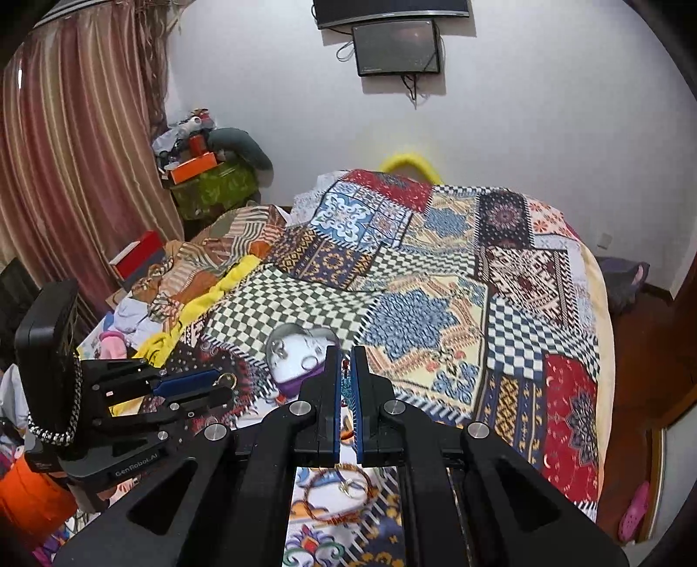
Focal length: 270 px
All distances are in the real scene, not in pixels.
Distance of the point at <214, 297> relative to the point at <417, 312>? Reply in plain English.
Approximately 41.0 cm.
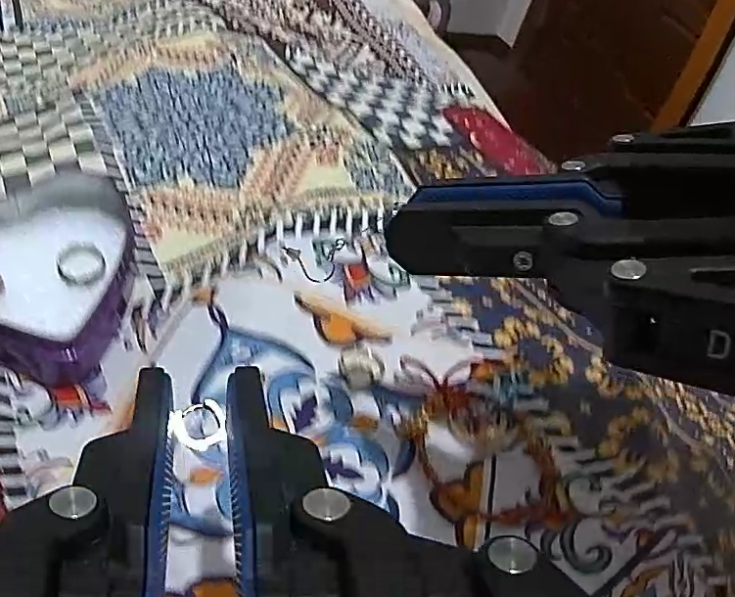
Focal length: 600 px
Distance of the point at <627, 7> relative to the point at <276, 252>? Reply in plain English.
Approximately 196.0 cm.
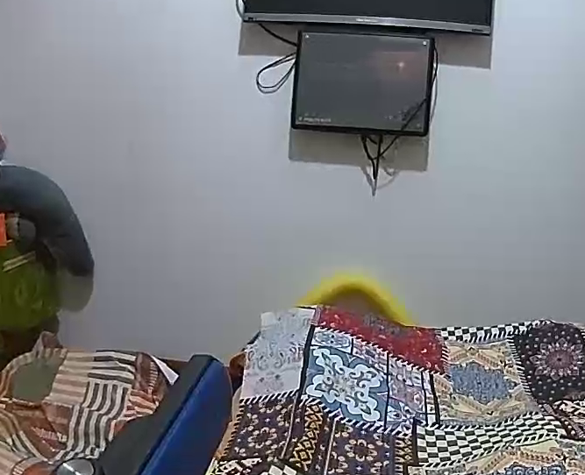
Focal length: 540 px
Distance of the point at <144, 284> relative to the point at <224, 330>? Reply in plain English.
Approximately 31.4 cm.
